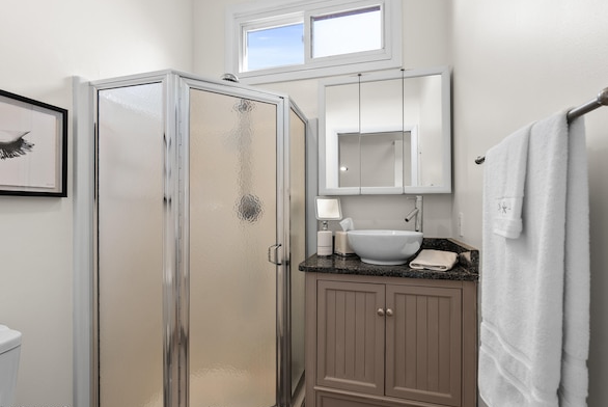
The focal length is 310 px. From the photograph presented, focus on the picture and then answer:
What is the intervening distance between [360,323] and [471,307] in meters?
0.52

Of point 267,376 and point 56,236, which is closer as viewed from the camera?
point 56,236

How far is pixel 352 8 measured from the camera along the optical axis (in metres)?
2.21

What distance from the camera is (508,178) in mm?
801

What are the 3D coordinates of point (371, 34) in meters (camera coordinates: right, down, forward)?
(0.48, -1.18, 2.20)

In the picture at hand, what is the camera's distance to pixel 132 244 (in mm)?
1444

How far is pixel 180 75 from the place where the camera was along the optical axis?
1421 millimetres

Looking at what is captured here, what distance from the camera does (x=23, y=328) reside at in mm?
1242

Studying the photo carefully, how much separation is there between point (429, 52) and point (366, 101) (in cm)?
50

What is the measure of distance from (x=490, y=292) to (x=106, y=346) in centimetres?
167

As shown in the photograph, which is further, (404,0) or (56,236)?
(404,0)

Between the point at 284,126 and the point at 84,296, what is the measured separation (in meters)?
1.33

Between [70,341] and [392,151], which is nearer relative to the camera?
[70,341]

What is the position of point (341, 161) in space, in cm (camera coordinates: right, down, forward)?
(26, -29, 215)

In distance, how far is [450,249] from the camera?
188cm

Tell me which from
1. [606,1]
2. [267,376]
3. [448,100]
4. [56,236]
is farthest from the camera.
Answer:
[448,100]

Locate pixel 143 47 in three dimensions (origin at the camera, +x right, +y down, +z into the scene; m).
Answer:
(-1.00, -0.97, 1.92)

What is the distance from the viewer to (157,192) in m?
1.40

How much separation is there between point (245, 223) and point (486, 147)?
1165 millimetres

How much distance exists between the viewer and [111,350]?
4.82 feet

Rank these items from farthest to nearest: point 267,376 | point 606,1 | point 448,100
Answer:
point 448,100 > point 267,376 > point 606,1

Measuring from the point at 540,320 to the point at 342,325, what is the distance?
108 cm

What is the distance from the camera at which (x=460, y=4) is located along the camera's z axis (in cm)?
170
